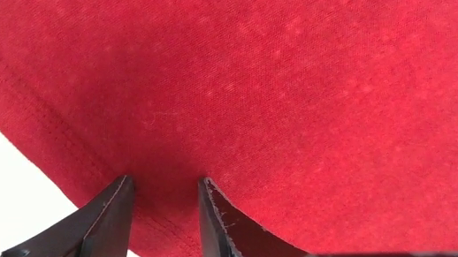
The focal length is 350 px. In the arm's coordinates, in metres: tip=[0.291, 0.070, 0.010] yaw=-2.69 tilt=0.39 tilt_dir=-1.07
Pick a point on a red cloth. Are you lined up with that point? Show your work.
Red cloth: pixel (270, 53)
Going straight down, the gripper lands at: (164, 181)
Error right in the image ~ 0.040 m
Error up in the image ~ 0.055 m
Image right, in the arm's axes = (cos(yaw), sin(yaw)) = (cos(-2.69), sin(-2.69)) = (-0.900, -0.436)
Image up, in the arm's axes = (-sin(yaw), cos(yaw)) = (0.436, -0.900)
Move = error right * image right + error up * image up = 0.040 * (-0.900, -0.436) + 0.055 * (0.436, -0.900) = (-0.012, -0.067) m
Goal = tip + move = (0.291, 0.070) + (-0.012, -0.067) = (0.279, 0.003) m
Distance to move = sqrt((-0.012)**2 + (-0.067)**2) = 0.068 m
Lined up (within 0.02 m)? 0.068 >= 0.02, so no
